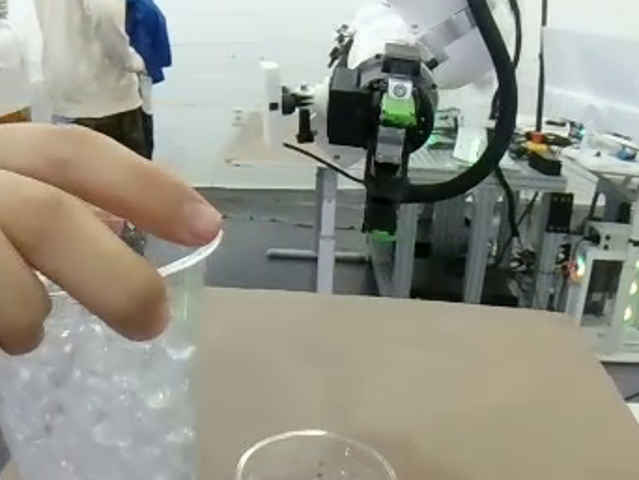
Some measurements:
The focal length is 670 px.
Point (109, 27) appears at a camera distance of 1.988 m.
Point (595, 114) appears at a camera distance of 2.382 m.
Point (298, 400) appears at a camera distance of 0.630 m.
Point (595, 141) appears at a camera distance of 2.458 m.
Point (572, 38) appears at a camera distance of 2.383 m.
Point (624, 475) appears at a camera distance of 0.553 m.
